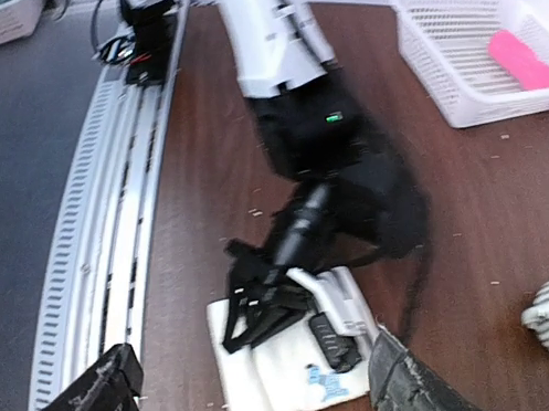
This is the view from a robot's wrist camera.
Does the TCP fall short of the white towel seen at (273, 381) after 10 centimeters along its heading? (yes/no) yes
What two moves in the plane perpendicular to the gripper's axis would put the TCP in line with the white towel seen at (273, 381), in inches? Move 0.8 inches to the right and 9.3 inches down.
